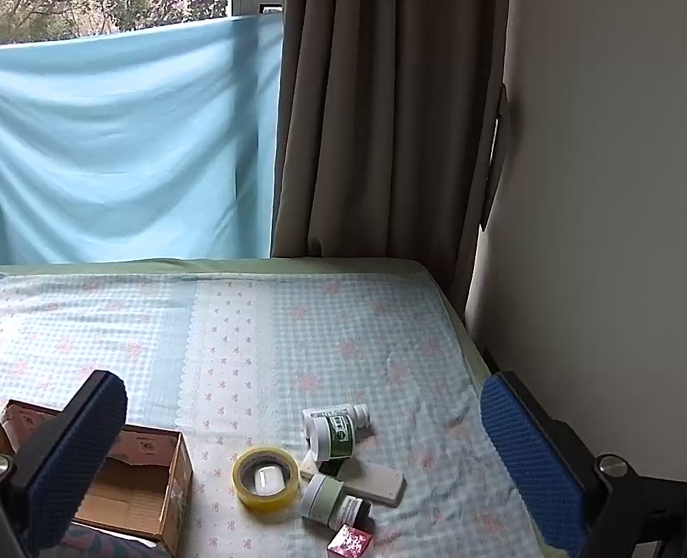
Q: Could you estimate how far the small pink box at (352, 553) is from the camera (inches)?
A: 15.1
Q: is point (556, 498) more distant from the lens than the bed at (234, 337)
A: no
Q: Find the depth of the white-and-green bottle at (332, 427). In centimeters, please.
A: 55.2
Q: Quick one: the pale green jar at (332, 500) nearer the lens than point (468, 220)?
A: yes
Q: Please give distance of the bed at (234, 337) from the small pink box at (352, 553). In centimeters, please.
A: 48.9
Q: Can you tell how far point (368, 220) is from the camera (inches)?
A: 40.4
